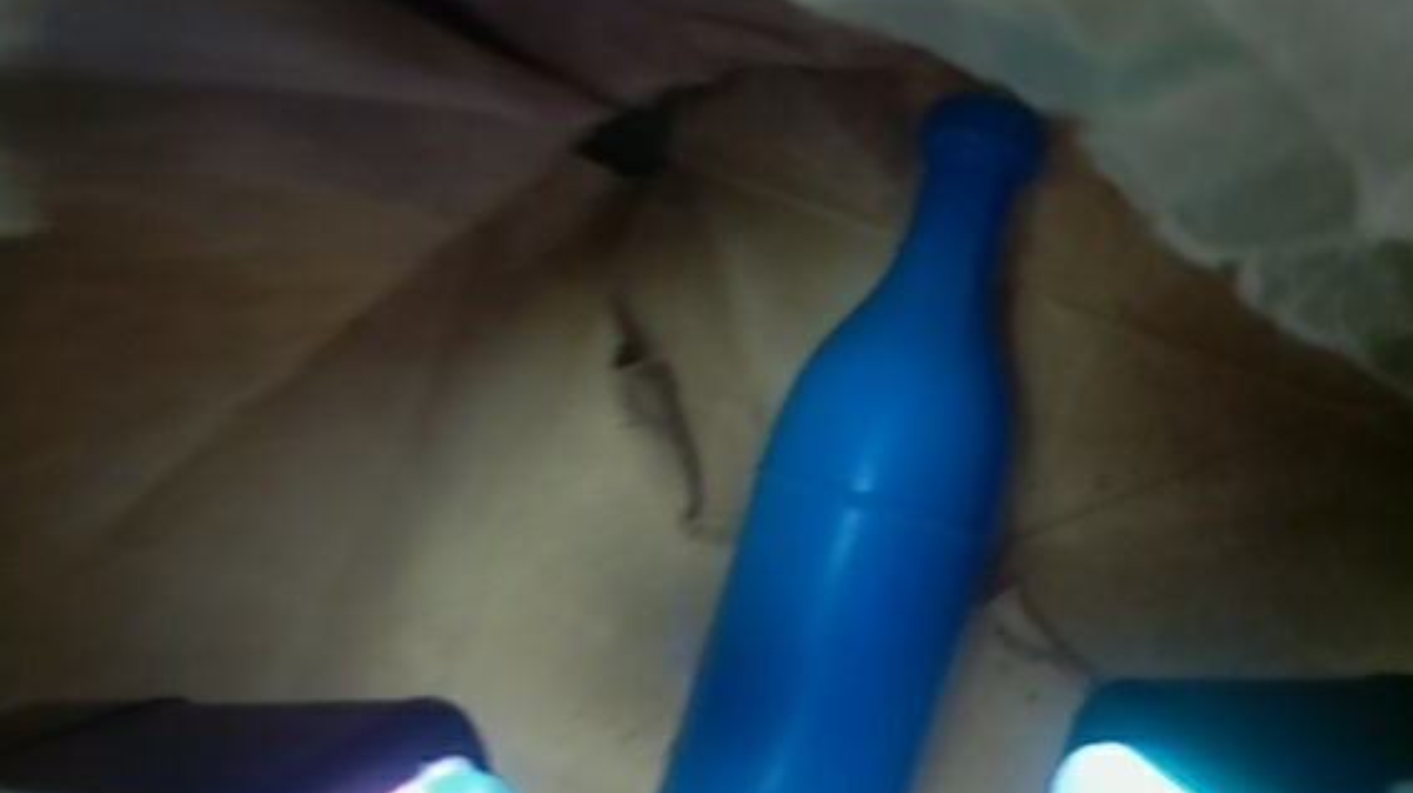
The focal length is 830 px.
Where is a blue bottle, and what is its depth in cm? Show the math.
Location: (874, 503)
Edges: (759, 477), (989, 548)
Apparent size = sqrt((989 - 759)^2 + (548 - 477)^2) = 241 px
Physical size: about 3.1 cm
Depth = focal length * physical size / apparent size = 830 * 3.1 / 241 = 10.7 cm
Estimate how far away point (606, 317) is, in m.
0.137
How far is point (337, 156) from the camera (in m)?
0.060
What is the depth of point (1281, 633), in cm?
12.1
